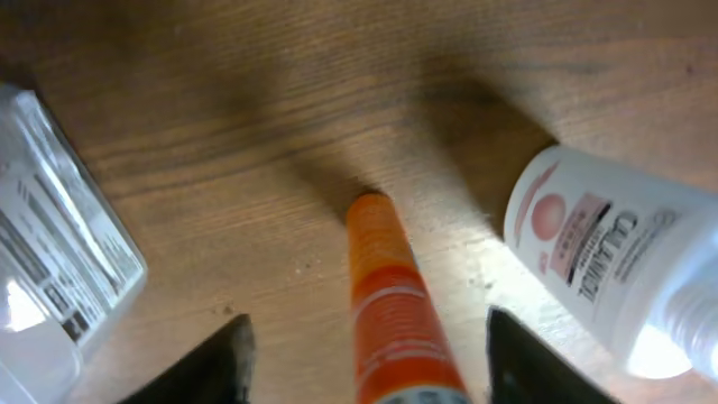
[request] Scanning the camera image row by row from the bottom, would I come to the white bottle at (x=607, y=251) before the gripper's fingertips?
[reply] No.
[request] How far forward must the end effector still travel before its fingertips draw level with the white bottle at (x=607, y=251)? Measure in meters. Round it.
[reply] 0.04 m.
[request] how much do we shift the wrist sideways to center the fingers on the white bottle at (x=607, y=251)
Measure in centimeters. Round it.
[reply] Right by 9 cm.
